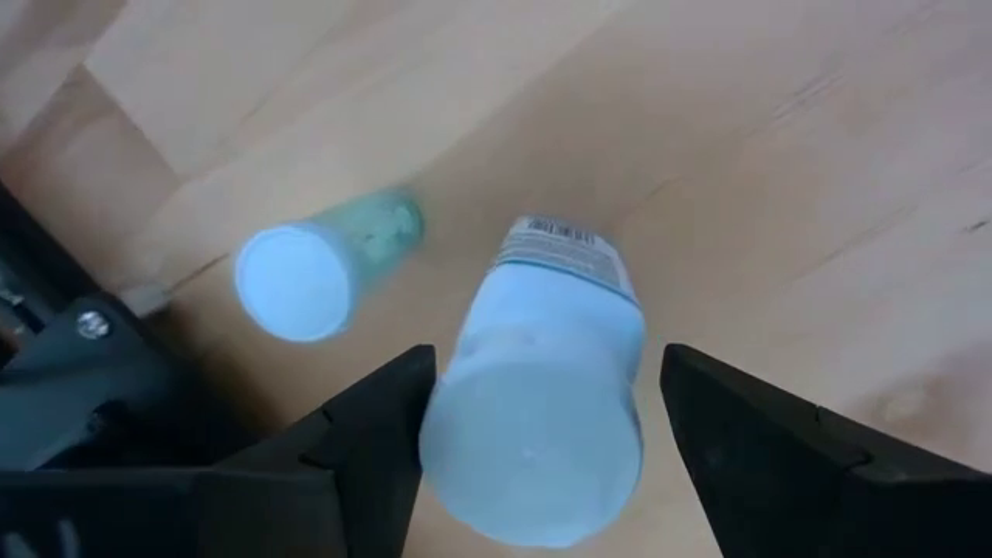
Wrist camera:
If the small green bottle at x=318, y=272 stays put, which way does the white medicine bottle at x=533, y=419 go to reach it, right or left?
(A) right
(B) left
B
With respect to the picture, does the white medicine bottle at x=533, y=419 head down or up to reach the small green bottle at x=318, y=272?
(A) down
(B) up
B
